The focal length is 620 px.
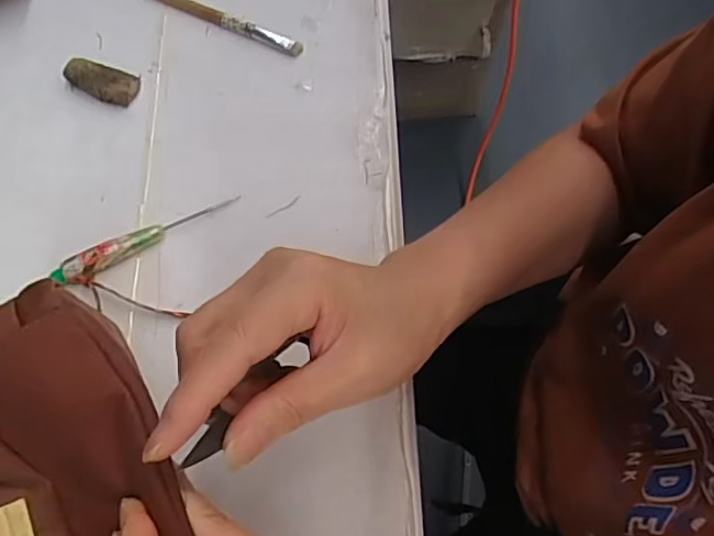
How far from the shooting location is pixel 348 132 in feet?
1.314

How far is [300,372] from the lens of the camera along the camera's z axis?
245mm

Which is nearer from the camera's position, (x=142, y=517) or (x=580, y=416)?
(x=142, y=517)

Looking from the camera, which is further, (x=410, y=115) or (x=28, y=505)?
(x=410, y=115)

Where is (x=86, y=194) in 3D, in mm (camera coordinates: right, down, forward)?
(-173, -47, 399)

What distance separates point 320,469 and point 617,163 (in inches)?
9.61

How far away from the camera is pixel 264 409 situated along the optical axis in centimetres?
23.7

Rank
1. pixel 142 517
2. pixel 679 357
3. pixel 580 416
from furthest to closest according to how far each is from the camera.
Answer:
pixel 580 416 → pixel 679 357 → pixel 142 517

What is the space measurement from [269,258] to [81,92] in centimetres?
25.5

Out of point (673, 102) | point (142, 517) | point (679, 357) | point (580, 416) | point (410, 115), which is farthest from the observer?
point (410, 115)

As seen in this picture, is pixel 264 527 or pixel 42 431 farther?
pixel 264 527

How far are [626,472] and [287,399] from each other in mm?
198

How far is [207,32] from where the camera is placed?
0.444m

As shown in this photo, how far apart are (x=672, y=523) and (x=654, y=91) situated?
22.0 centimetres

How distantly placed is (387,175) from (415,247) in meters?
0.086

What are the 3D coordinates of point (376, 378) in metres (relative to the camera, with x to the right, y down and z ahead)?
(0.008, 0.044, 0.249)

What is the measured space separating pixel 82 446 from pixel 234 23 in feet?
1.045

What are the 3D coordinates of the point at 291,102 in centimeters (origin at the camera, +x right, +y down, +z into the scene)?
(-4.3, -11.0, 41.4)

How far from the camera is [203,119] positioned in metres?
0.415

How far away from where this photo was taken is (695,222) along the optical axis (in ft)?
0.958

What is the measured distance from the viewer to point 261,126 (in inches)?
16.05

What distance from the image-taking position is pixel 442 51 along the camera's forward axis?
109.1 cm

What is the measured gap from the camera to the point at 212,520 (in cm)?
22.2
